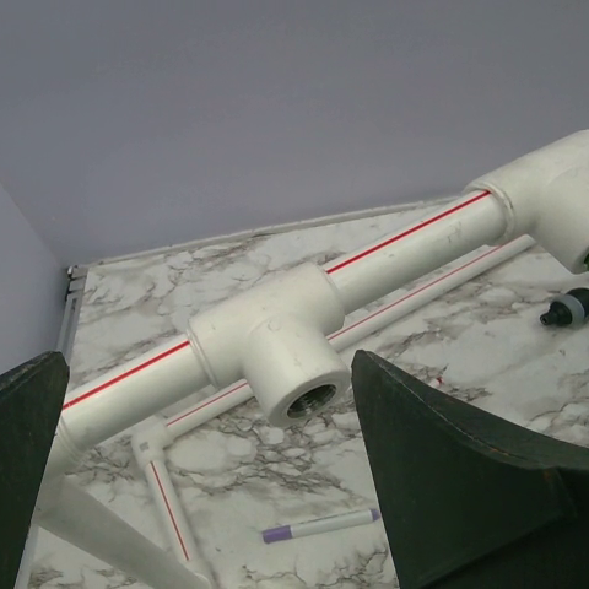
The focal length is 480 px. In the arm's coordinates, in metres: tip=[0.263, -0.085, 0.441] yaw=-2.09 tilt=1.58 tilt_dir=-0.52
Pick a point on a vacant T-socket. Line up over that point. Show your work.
Vacant T-socket: pixel (264, 338)
Going straight down, the gripper lands: below the picture
Gap right in the picture ≈ 0.014 m
Gap up in the picture ≈ 0.029 m
Picture right, in the arm's axes = (cos(yaw), sin(yaw)) = (cos(-2.09), sin(-2.09)) = (-0.496, -0.868)
Picture up, in the arm's axes = (-sin(yaw), cos(yaw)) = (0.868, -0.496)
Move = gap right × picture right + gap up × picture up = 0.014 × (-0.496, -0.868) + 0.029 × (0.868, -0.496) = (0.018, -0.027) m
New position = tip + move = (0.263, -0.085) + (0.018, -0.027) = (0.281, -0.112) m
Length of the move = √(0.018² + (-0.027)²) = 0.032 m
Lined up already (within 0.02 m)? 0.032 ≥ 0.02, so no
